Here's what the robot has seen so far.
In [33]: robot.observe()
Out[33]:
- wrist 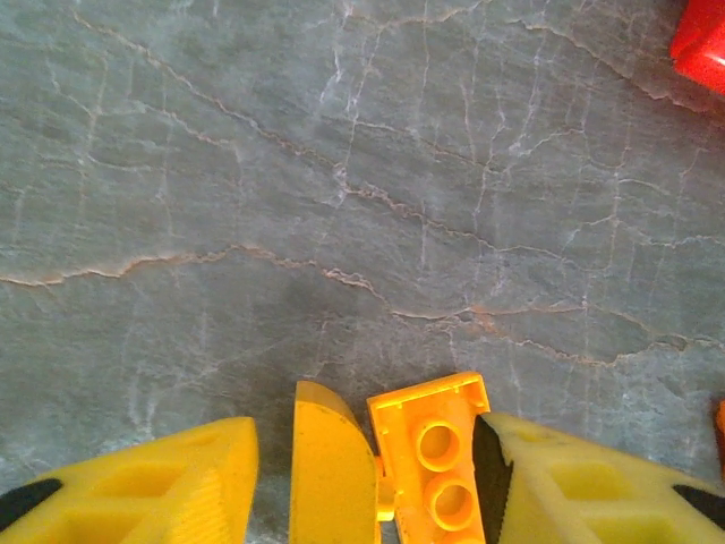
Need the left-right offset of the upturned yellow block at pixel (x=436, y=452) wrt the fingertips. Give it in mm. 20 mm right.
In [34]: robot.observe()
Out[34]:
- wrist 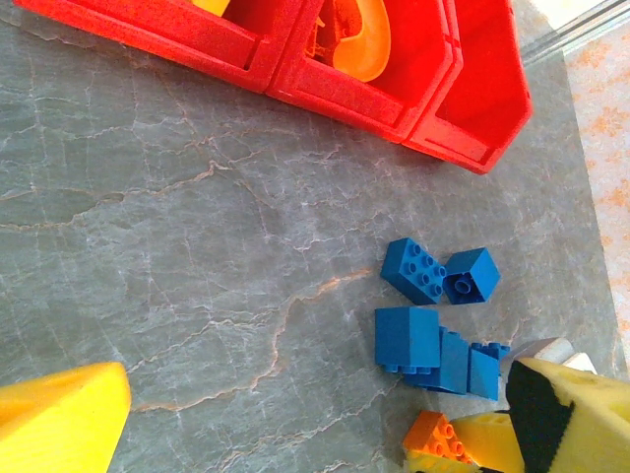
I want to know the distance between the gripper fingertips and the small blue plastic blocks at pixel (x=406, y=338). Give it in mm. 175 mm.
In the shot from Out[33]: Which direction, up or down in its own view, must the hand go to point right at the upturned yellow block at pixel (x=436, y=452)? Down.
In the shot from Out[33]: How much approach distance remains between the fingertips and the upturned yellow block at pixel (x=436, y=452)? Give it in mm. 18 mm.
